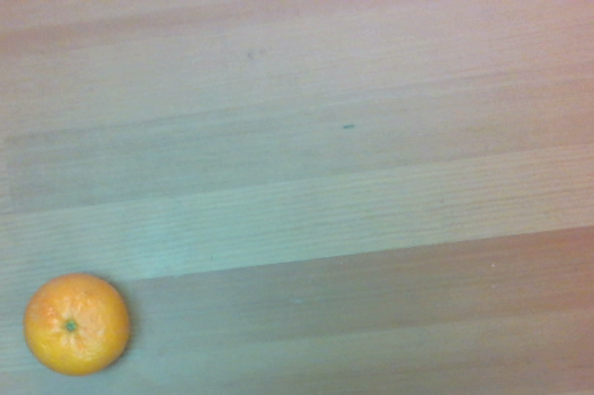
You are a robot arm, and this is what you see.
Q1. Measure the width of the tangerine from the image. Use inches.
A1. 2.1 inches

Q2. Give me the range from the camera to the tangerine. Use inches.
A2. 16.0 inches

